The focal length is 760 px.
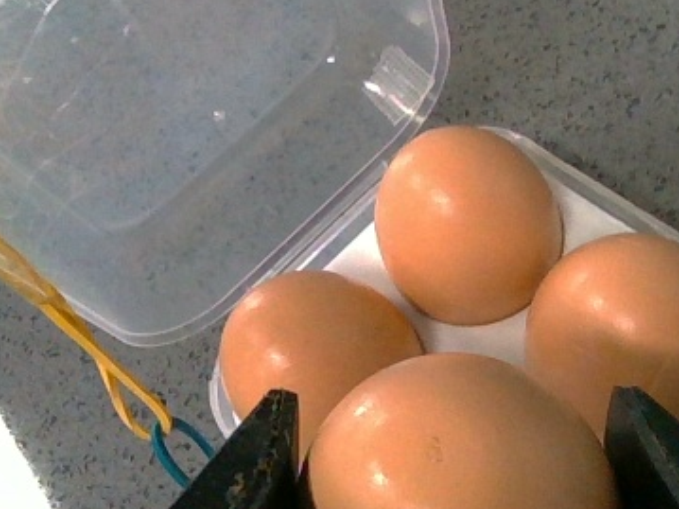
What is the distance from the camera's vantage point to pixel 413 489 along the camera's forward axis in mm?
81

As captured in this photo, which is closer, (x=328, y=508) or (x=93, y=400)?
(x=328, y=508)

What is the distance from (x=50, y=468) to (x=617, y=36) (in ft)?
0.739

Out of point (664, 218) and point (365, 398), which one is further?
point (664, 218)

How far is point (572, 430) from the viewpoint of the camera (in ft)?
0.288

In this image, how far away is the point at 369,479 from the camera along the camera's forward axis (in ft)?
0.276

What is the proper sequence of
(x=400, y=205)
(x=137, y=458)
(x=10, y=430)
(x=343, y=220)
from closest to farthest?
1. (x=400, y=205)
2. (x=343, y=220)
3. (x=137, y=458)
4. (x=10, y=430)

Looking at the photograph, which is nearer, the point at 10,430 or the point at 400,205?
the point at 400,205

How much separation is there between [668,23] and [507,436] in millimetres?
201

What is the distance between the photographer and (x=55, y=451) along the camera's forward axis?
23.5 cm

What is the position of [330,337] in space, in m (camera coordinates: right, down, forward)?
(-0.002, 0.017, 0.153)

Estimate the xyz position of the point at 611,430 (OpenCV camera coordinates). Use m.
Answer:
(0.035, 0.023, 0.096)

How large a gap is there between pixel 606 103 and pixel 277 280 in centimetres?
12.8

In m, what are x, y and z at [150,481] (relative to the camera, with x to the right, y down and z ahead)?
(-0.054, 0.065, 0.217)

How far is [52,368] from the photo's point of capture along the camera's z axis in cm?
25.2

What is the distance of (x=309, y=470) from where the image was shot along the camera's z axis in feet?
0.303

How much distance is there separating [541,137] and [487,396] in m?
0.161

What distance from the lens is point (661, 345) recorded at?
0.420 ft

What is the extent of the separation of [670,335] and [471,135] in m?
0.062

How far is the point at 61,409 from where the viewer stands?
0.796ft

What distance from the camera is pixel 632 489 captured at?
0.088m

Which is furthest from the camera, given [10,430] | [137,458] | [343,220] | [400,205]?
[10,430]
